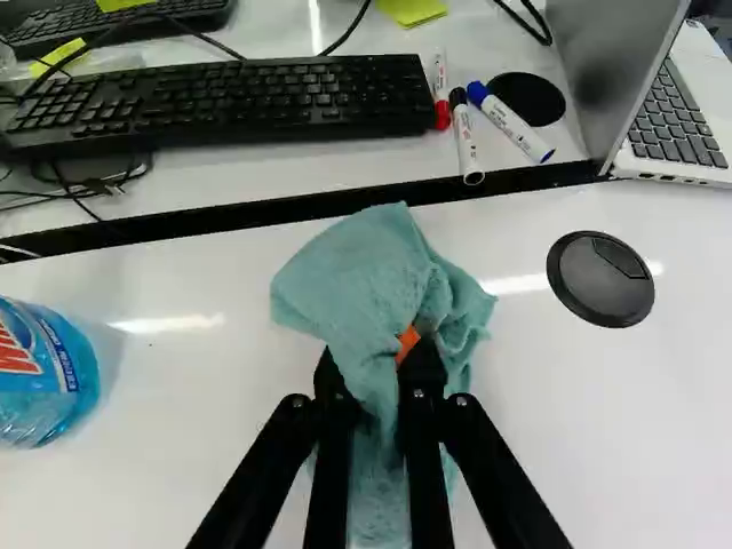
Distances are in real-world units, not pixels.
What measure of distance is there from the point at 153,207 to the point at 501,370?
1.109 feet

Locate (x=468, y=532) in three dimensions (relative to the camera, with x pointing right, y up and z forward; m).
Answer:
(0.058, -0.155, 0.168)

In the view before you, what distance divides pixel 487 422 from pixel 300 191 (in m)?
0.241

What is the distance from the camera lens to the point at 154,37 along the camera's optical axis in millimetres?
354

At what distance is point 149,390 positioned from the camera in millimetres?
203

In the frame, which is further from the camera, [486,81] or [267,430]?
[486,81]

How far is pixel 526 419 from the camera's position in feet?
0.632

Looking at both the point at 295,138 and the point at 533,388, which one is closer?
the point at 533,388

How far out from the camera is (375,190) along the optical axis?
0.865 feet

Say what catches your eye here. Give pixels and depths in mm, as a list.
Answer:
- grey metal laptop [613,74]: 217 mm
- soft teal cloth towel [366,275]: 124 mm

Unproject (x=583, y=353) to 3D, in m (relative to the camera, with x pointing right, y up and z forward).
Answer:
(0.160, -0.053, 0.209)

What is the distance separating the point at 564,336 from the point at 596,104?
22.1 cm

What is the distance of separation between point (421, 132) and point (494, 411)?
0.872ft

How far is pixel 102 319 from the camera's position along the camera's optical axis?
0.732 feet

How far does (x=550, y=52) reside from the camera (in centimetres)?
33.7

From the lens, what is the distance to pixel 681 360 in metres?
0.205

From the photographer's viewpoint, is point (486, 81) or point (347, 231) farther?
point (486, 81)

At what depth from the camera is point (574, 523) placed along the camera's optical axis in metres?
0.170
